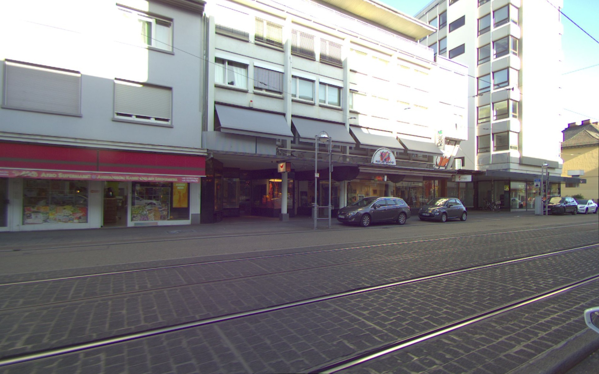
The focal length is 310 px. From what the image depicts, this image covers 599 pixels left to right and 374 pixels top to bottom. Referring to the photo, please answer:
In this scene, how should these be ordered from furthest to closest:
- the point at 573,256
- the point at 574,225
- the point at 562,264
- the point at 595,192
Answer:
the point at 595,192 → the point at 574,225 → the point at 573,256 → the point at 562,264

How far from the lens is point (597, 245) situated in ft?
29.9

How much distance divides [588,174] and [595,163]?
1695mm

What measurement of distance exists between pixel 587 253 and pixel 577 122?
69.5 metres

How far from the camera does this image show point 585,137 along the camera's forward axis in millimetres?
45835

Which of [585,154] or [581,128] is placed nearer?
[585,154]

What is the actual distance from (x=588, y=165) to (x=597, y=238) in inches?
1876

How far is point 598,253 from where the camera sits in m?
7.74

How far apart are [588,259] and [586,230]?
7.65 m

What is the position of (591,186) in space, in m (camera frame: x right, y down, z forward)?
(42.27, -0.36, 44.76)

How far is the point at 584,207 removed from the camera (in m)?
31.1

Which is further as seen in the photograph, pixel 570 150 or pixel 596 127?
pixel 596 127

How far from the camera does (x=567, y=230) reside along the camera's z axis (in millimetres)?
12856

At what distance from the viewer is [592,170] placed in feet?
147

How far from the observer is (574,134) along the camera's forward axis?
47.5 metres

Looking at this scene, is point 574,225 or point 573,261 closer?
point 573,261

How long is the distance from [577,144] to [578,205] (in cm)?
2188

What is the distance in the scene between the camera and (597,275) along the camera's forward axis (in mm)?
5611

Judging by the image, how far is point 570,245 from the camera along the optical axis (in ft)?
29.6

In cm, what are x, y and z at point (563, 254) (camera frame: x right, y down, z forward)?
(645, 156, 758)

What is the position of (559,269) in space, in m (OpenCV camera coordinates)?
(5.11, 1.53, 6.10)

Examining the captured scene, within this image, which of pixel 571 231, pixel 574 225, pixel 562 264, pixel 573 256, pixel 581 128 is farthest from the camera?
pixel 581 128

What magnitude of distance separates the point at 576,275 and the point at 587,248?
4073 millimetres
